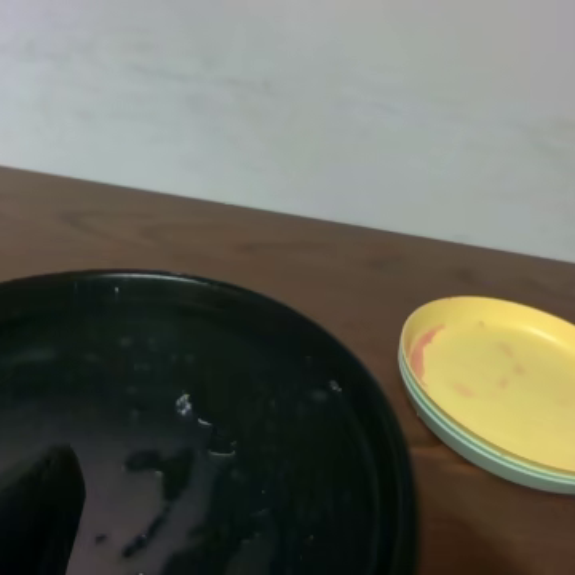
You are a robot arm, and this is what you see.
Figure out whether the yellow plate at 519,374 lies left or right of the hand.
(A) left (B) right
B
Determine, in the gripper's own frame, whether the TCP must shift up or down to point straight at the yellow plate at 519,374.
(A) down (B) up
A
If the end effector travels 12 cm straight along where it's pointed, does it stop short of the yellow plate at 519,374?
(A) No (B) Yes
B
